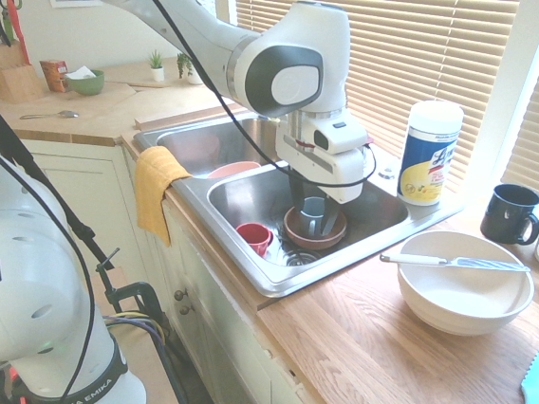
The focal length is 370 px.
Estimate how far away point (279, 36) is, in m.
0.44
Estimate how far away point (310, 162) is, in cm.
59.5
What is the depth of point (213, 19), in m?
0.49
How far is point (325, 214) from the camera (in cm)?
62.4
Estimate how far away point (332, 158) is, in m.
0.53
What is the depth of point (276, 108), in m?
0.46
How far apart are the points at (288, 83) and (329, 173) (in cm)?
15.8
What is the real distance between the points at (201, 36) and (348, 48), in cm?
19.2
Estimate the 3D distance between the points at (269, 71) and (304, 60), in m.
0.04
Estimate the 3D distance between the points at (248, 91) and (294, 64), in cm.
6.3
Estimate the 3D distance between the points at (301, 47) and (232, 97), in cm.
10.9
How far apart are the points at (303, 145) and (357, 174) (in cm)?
9.8
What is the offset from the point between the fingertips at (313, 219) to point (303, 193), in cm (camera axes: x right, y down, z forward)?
-1.9, -4.8, 0.8
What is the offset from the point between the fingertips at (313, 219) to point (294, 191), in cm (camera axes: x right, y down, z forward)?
-3.5, -5.3, 0.2
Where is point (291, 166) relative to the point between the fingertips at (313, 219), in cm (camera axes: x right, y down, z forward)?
-4.1, -9.5, -2.0
